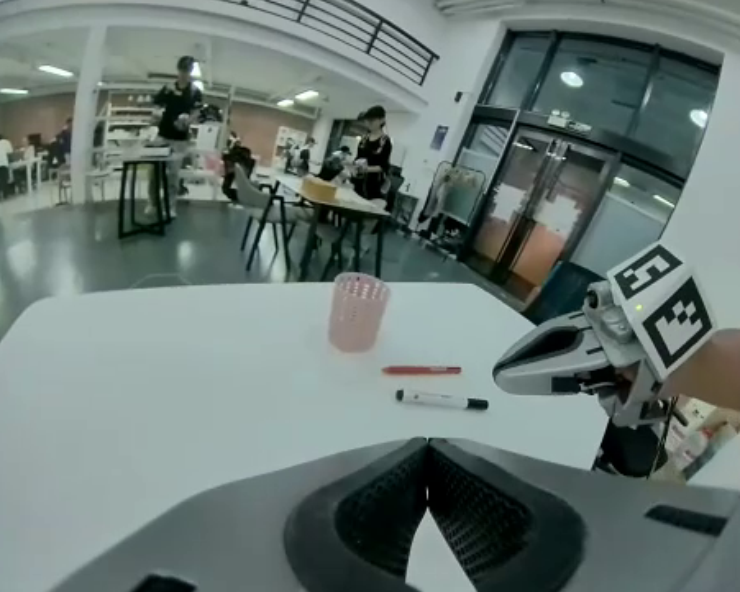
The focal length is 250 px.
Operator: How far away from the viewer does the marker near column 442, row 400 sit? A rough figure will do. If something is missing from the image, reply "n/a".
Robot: 0.3m.
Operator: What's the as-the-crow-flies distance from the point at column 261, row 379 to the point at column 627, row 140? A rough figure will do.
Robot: 4.3m.
